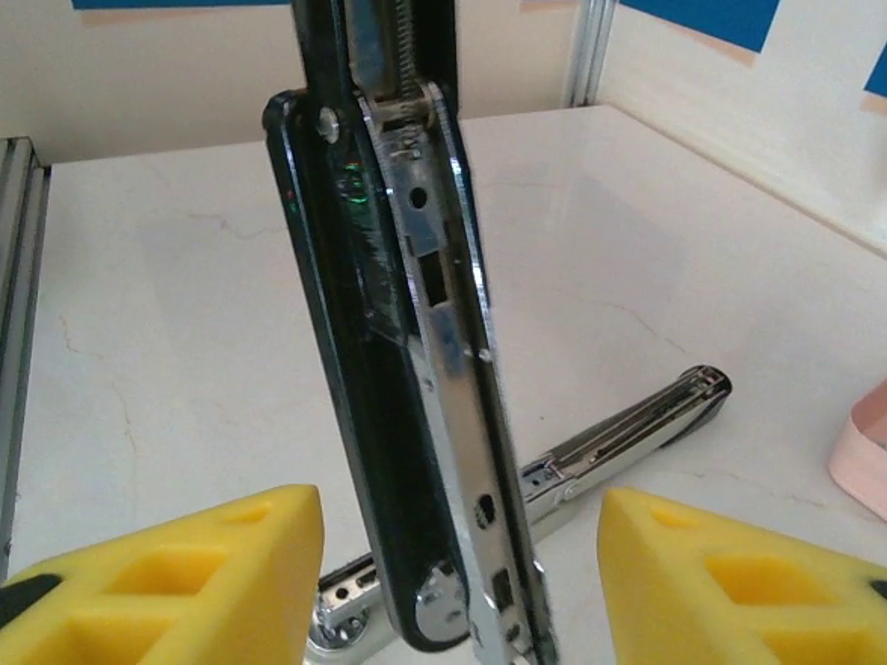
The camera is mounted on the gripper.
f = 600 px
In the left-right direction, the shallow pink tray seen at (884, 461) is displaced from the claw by 0.225 m to the right.
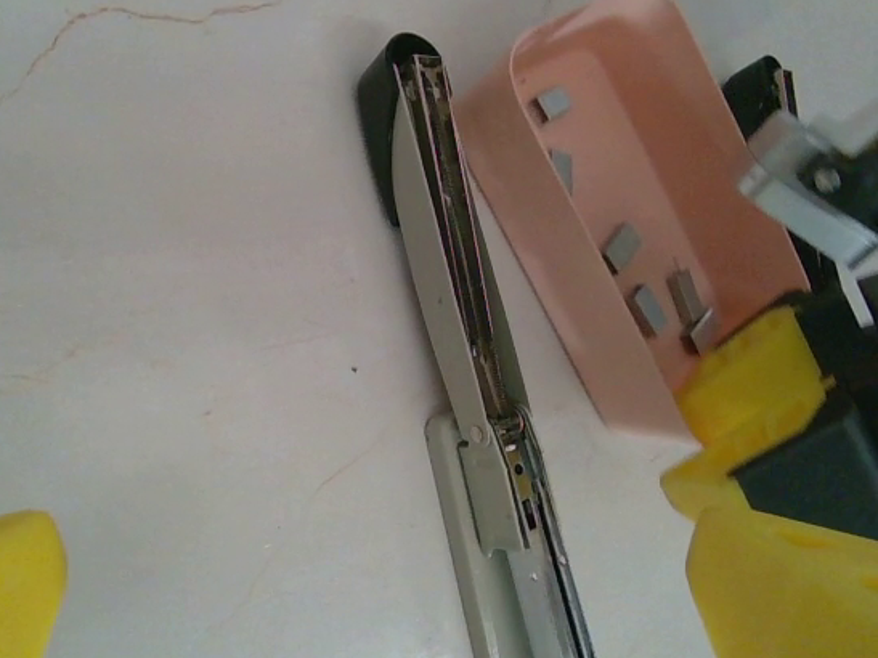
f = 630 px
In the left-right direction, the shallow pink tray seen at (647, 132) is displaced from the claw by 0.140 m to the right.
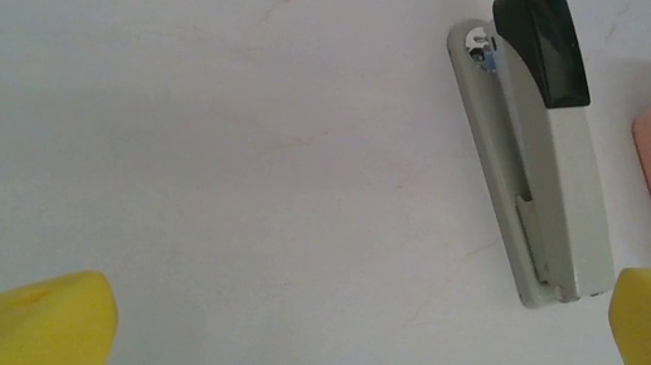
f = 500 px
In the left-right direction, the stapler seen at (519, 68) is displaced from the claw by 0.074 m to the right.
